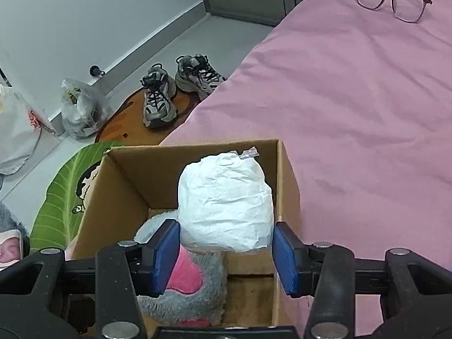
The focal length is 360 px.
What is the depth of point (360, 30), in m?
0.481
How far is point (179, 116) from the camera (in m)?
1.187
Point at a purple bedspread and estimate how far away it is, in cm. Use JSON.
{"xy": [410, 130], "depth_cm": 35.5}
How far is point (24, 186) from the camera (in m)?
1.132
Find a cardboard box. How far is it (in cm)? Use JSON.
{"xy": [137, 180], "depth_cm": 32.9}
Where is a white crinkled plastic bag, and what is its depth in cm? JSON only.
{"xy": [225, 195], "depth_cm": 13.8}
